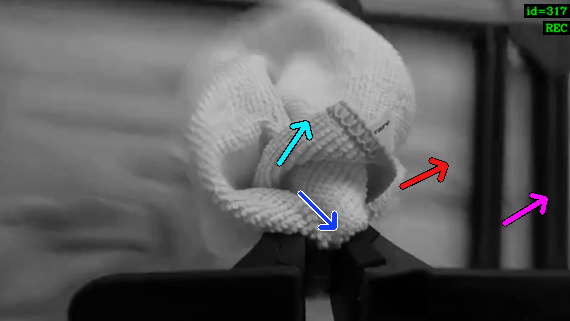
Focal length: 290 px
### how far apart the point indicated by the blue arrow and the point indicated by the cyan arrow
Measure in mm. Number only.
30

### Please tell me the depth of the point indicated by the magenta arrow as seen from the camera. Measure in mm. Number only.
257

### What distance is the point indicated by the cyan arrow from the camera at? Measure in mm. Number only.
84

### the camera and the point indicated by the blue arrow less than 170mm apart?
yes

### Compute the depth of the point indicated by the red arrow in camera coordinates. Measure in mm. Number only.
277

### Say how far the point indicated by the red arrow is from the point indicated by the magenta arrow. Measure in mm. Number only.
88

